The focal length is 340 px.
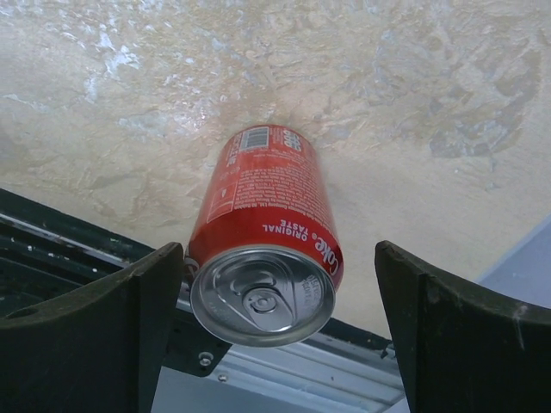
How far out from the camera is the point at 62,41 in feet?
0.595

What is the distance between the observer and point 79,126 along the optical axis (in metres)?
0.207

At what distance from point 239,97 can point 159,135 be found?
2.22 inches

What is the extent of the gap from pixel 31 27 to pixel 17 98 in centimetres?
4.3

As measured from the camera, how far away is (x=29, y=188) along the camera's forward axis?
0.230 metres

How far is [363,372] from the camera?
34.4cm

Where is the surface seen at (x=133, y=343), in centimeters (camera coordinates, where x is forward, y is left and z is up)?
(9.8, 4.3, -3.9)

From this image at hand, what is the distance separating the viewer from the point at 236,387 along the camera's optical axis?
0.353 metres

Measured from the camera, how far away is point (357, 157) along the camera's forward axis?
0.718ft

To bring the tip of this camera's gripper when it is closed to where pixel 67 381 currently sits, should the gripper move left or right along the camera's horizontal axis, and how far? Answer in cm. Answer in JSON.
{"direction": "left", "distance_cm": 4.3}

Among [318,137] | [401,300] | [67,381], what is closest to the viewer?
[67,381]

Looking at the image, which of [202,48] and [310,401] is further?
[310,401]

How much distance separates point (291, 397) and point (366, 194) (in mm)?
254

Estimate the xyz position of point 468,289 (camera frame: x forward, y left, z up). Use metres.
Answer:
(0.090, -0.050, -0.021)

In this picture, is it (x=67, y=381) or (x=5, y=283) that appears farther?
(x=5, y=283)

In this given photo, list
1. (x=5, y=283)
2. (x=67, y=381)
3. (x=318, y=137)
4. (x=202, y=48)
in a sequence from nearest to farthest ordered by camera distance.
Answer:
(x=67, y=381) < (x=202, y=48) < (x=318, y=137) < (x=5, y=283)

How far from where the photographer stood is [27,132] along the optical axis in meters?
0.209

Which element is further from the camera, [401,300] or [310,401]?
[310,401]

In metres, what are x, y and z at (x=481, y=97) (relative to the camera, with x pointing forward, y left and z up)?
(0.199, -0.119, 0.067)

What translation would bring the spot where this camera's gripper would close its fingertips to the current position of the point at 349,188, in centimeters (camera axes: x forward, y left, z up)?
(8.2, -4.8, 3.2)

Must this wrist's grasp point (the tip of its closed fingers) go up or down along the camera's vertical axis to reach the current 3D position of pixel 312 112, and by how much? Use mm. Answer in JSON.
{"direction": "up", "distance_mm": 75}

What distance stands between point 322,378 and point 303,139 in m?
0.261

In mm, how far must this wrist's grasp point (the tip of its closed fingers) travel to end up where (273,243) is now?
34

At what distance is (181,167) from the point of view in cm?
22.2

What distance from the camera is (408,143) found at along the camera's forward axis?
0.214 meters

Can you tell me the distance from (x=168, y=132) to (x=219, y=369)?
9.51 inches

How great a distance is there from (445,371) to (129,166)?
0.684 feet
